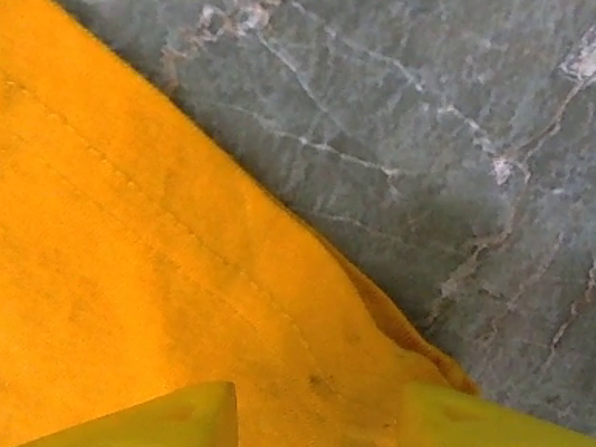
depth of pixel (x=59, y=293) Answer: It's about 103 millimetres away.
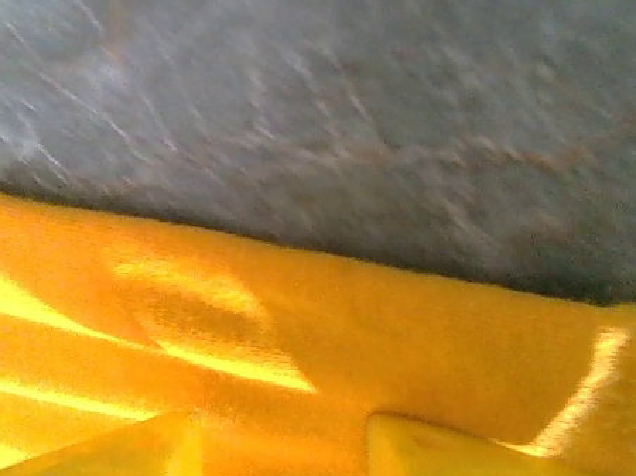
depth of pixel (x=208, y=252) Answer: It's about 78 millimetres away.
